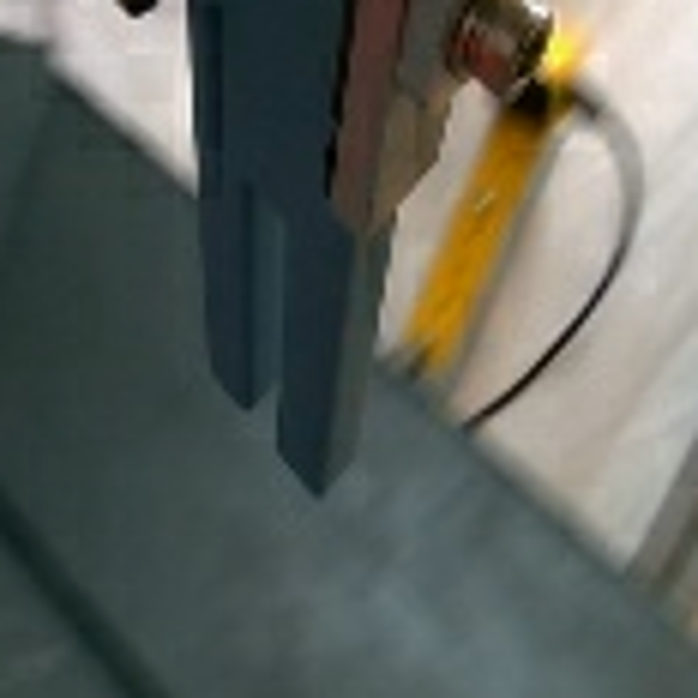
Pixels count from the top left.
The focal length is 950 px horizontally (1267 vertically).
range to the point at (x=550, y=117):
58.2 cm
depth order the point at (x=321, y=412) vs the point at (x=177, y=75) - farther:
the point at (x=177, y=75)
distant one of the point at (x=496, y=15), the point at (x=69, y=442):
the point at (x=69, y=442)
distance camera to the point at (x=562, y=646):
52.5 cm
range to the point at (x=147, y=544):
53.9 cm
